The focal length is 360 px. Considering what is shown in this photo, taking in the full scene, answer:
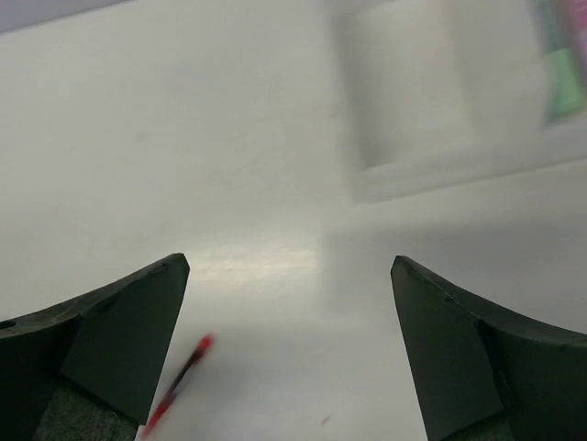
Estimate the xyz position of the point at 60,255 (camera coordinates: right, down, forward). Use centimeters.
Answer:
(-25.1, 3.9, 37.0)

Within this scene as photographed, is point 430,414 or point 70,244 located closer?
point 430,414

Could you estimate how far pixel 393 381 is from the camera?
0.951 ft

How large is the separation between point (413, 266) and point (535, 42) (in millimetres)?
252

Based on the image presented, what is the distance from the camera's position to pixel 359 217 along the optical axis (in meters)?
0.305

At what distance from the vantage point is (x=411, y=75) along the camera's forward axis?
0.992ft

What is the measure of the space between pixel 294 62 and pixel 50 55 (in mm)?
280

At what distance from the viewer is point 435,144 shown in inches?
11.59

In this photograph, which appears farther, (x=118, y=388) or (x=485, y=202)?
(x=485, y=202)

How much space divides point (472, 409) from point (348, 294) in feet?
0.733

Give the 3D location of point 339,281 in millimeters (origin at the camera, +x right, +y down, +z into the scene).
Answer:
(32, 54, 305)

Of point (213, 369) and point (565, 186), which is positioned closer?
point (565, 186)

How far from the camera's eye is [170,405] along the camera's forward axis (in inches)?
12.99

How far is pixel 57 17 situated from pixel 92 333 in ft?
1.456

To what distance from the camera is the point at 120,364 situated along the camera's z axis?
0.319 feet

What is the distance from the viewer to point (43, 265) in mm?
374

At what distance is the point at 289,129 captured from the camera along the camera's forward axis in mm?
324

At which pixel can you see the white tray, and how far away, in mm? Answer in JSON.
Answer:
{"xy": [413, 170], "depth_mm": 296}
